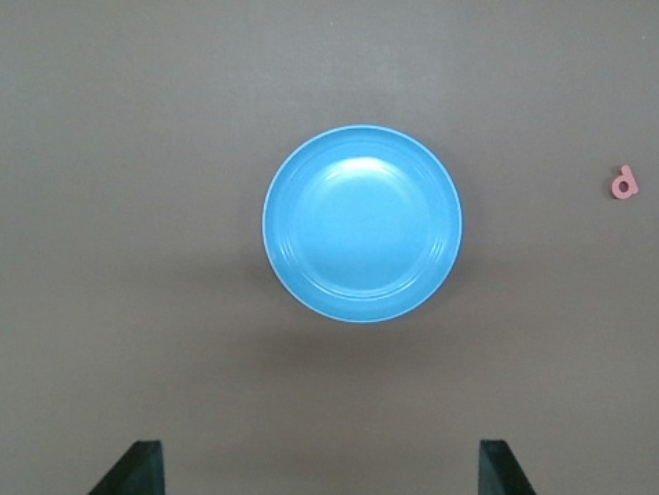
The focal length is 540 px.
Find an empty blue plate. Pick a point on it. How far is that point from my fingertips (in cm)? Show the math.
Where the fingertips would meet: at (323, 451), depth: about 16.4 cm
Empty blue plate: at (362, 226), depth: about 55.2 cm
Forward = object depth - fingertip depth = 55.2 - 16.4 = 38.8 cm
Right of the fingertips: about 1.6 cm
Down from the fingertips: about -8.6 cm
Distance = sqrt(forward^2 + right^2 + down^2) = sqrt(38.8^2 + 1.6^2 + (-8.6)^2) = 39.8 cm
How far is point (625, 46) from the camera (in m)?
0.532
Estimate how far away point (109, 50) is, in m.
0.524
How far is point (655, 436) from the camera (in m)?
0.605
